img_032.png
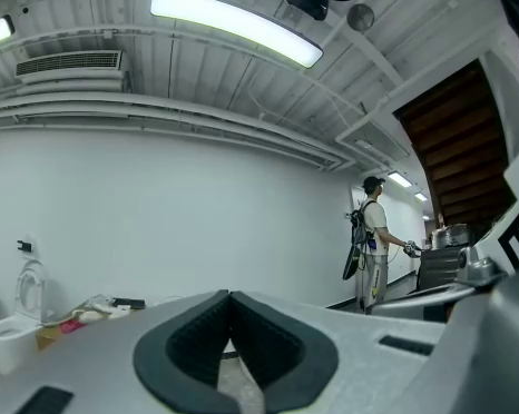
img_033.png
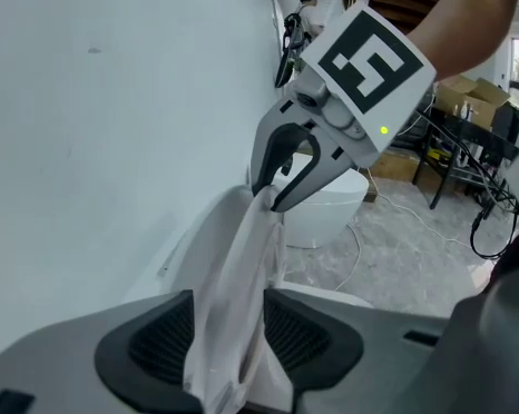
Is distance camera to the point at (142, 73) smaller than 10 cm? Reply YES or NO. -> NO
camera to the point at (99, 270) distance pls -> about 21 cm
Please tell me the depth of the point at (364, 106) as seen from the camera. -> about 10 cm
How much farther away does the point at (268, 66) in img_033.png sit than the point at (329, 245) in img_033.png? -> about 26 cm
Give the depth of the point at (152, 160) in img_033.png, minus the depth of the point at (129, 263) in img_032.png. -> -95 cm
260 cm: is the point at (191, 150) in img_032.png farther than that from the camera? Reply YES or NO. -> NO
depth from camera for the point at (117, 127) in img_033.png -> about 23 cm
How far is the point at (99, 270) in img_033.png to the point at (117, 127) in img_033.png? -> about 27 cm
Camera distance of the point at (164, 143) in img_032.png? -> about 175 cm
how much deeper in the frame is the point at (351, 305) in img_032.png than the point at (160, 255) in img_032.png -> about 115 cm
